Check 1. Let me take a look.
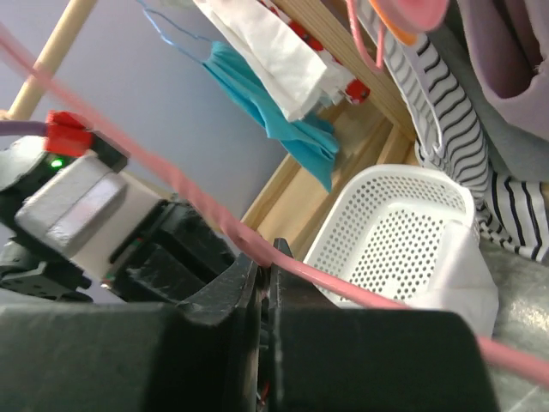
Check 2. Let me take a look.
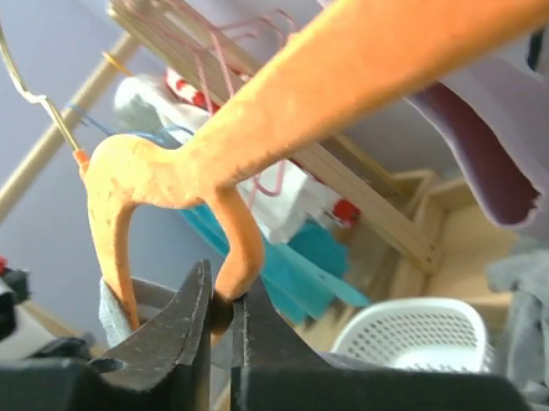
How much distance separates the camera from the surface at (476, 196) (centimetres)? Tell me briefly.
Somewhere near 33.3 cm.
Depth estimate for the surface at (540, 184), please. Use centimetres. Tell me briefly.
31.6 cm or so.
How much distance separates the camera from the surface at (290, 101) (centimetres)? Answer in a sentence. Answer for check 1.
It's 45.5 cm away.
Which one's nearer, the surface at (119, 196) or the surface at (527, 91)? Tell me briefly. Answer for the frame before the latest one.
Going with the surface at (119, 196).
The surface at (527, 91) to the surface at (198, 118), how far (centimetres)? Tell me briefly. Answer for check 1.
Around 69.2 cm, point to point.
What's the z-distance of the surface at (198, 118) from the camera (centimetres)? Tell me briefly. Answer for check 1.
About 79.8 cm from the camera.
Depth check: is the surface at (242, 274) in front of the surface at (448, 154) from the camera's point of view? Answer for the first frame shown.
Yep.
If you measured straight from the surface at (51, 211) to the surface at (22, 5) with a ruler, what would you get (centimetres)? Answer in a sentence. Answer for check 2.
It's about 42.1 cm.
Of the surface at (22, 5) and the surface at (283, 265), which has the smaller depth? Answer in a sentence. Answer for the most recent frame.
It looks like the surface at (283, 265) is nearer.
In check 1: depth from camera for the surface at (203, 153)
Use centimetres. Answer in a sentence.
It's roughly 82.3 cm from the lens.
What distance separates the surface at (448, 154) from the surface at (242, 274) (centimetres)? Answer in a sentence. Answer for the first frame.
It comes to 31.1 cm.
